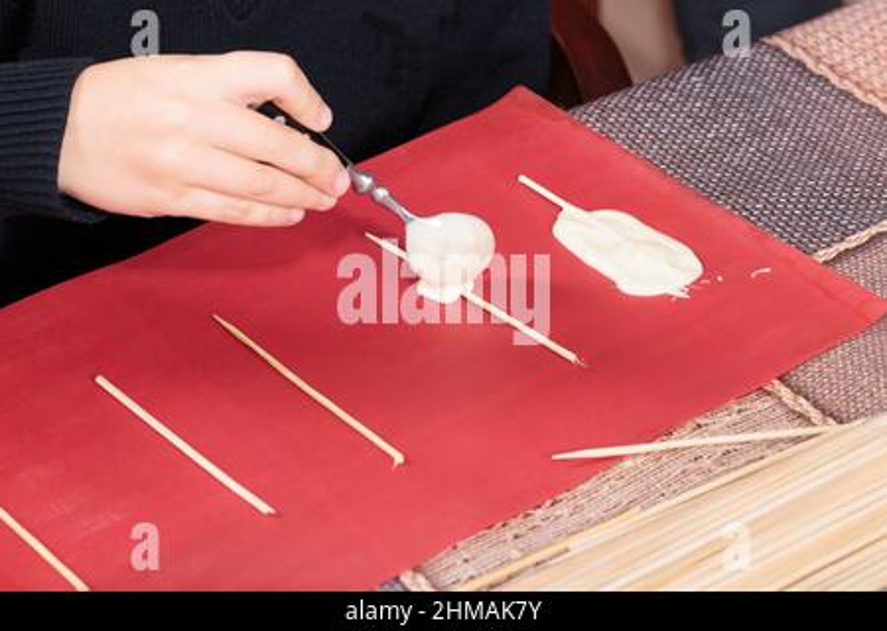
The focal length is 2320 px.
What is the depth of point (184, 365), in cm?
79.1
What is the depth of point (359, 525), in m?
0.73
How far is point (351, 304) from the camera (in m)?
0.81
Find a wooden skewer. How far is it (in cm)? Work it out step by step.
Position in the image: (694, 442)
Edge pixels: (552, 458), (844, 428)
Apparent size = sqrt((844 - 552)^2 + (458 - 428)^2) = 294 px
Real size ≈ 9.5 cm
Depth = focal length * real size / apparent size = 2320 * 9.5 / 294 = 75.0 cm
